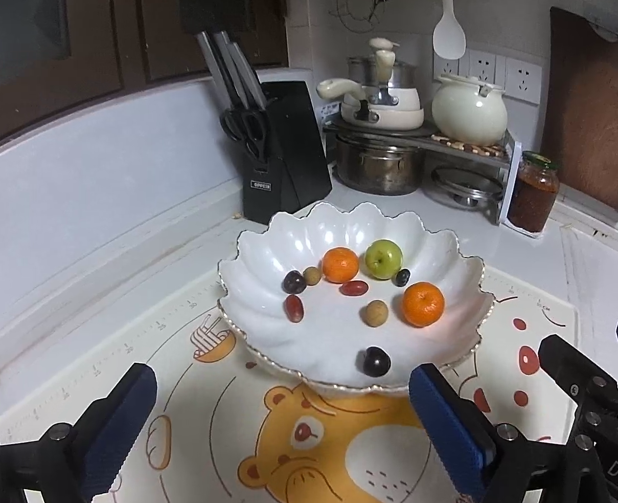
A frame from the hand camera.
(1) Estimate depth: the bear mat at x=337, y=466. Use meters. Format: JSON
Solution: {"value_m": 0.208}
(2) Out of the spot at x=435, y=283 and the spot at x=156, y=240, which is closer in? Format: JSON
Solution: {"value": "spot at x=435, y=283"}
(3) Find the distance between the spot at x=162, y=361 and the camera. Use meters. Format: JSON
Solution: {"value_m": 0.295}
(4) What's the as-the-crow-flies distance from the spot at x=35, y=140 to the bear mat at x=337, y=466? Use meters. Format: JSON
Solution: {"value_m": 0.469}
